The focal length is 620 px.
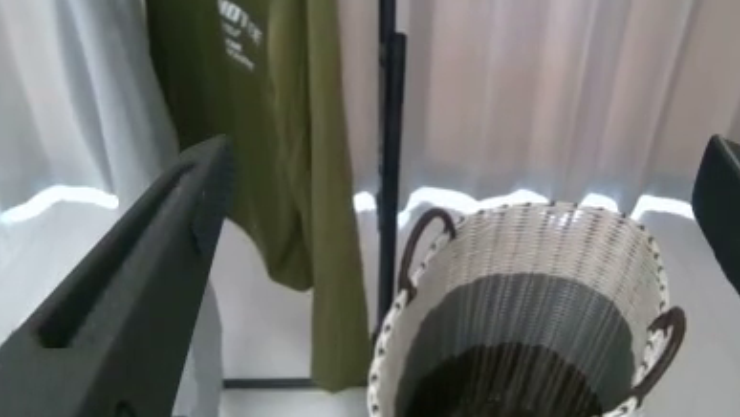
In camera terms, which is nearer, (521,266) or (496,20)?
(521,266)

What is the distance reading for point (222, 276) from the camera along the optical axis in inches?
57.63

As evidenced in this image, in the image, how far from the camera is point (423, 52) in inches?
57.28

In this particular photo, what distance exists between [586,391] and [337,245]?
59.5 cm

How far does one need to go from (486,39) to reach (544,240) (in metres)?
0.635

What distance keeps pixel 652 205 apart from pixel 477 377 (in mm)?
907

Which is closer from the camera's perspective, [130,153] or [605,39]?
[130,153]

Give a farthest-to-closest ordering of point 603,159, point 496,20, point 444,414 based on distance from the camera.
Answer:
point 603,159, point 496,20, point 444,414

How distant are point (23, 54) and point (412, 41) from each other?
91.3cm

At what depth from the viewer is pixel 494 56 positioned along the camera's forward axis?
146.9 centimetres

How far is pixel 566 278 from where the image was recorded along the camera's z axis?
103.0 centimetres

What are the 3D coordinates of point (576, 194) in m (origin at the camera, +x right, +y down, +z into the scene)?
(0.589, -0.041, 1.712)

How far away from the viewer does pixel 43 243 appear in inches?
61.80

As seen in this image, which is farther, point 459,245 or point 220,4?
point 459,245

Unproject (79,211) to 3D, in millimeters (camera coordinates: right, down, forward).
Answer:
(-747, 5, 1662)

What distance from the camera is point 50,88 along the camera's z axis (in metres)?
1.542

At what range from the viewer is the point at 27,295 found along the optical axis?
4.684 ft

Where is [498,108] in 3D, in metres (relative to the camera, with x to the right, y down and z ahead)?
(0.332, -0.258, 1.559)

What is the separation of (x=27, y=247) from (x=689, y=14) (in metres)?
1.683

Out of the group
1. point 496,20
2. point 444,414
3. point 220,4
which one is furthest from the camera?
point 496,20

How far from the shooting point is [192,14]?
29.76 inches

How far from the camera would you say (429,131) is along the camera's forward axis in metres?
1.604

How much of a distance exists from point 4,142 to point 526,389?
1.375 meters
